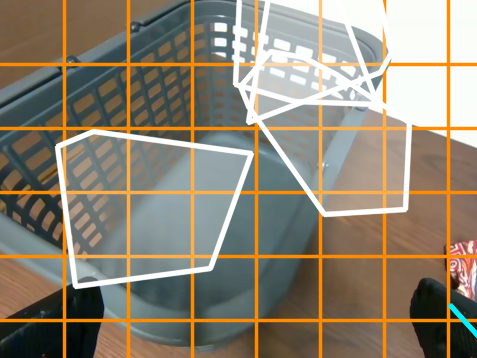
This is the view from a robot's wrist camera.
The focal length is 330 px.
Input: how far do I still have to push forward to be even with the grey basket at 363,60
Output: 38.2cm.
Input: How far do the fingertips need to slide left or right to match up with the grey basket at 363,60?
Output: Right: 14.2cm.
